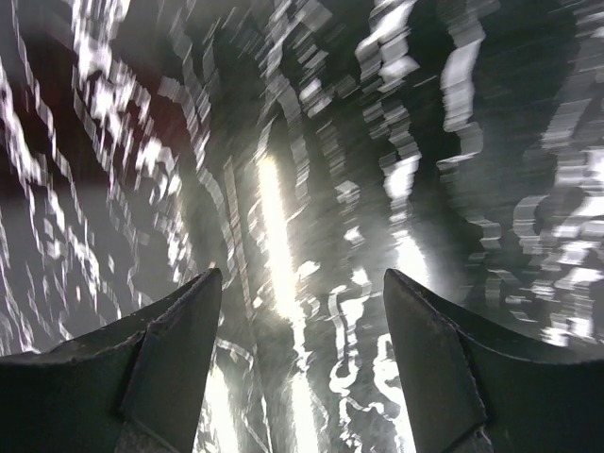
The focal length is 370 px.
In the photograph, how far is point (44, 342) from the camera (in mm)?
396

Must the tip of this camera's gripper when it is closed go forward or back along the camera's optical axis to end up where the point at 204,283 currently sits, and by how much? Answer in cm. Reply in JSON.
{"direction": "back", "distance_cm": 2.1}

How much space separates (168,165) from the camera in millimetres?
292

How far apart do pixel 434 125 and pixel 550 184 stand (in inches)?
3.23

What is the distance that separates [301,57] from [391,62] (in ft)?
0.191

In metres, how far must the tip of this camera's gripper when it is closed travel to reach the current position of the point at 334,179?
0.129

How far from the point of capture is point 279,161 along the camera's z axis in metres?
0.269

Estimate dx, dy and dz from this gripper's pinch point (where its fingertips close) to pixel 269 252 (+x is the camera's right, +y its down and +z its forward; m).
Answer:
(-0.027, -0.002, 0.146)

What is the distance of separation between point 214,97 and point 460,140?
0.171m

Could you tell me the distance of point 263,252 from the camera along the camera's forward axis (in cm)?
29.6

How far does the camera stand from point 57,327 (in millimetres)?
384

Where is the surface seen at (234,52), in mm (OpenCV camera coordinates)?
(-49, -122, 252)

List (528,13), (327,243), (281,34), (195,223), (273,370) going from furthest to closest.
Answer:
(273,370) > (195,223) > (327,243) > (281,34) > (528,13)

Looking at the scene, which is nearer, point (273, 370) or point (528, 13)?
point (528, 13)

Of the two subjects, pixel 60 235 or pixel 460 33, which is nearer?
pixel 460 33

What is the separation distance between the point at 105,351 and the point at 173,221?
9.81 inches

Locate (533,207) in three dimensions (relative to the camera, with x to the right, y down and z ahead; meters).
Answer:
(0.148, -0.015, 0.238)

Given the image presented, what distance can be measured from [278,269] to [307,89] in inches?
5.43

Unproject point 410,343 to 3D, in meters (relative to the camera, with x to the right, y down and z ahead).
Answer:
(0.033, 0.035, 0.115)

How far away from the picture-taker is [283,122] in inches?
10.20

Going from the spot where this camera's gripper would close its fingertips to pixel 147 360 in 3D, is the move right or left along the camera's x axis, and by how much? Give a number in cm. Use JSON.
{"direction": "left", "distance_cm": 3.3}

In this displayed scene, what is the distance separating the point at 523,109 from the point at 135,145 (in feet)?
0.909

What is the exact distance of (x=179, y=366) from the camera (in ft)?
0.332

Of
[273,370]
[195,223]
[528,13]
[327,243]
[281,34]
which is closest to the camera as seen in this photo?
[528,13]

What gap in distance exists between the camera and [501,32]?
8.36 inches

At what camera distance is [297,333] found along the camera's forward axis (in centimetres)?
31.4
